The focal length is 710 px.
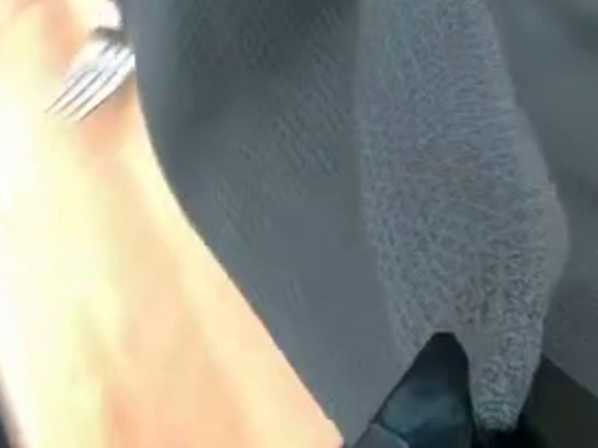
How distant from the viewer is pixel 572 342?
9.17 inches

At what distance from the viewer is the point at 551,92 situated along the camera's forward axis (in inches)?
9.91

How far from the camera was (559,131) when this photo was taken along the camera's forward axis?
0.25 metres

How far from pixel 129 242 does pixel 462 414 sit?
25.3 centimetres

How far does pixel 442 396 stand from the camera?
80mm

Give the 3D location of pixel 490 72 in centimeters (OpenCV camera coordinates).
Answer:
(3.3, -2.6, 11.8)

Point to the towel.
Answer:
[455, 301]

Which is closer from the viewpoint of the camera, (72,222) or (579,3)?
(579,3)

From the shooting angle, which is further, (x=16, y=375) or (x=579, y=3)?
(x=16, y=375)

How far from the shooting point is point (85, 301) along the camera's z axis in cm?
31.4

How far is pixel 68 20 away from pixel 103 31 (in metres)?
0.02

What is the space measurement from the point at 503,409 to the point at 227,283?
21.7 centimetres

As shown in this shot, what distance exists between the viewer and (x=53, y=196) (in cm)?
33.0

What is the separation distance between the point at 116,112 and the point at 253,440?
15.4 cm

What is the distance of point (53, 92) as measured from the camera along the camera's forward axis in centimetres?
34.0

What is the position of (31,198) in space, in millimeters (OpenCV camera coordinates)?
(-116, -11, 334)

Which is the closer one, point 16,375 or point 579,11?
point 579,11

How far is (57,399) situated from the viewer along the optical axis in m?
0.31
